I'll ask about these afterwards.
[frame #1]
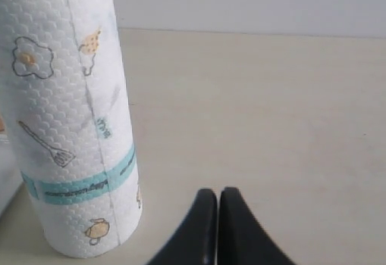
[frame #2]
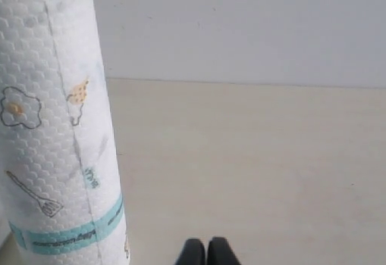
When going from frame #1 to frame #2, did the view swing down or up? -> up
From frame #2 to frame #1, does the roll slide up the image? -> yes
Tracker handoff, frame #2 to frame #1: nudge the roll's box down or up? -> up
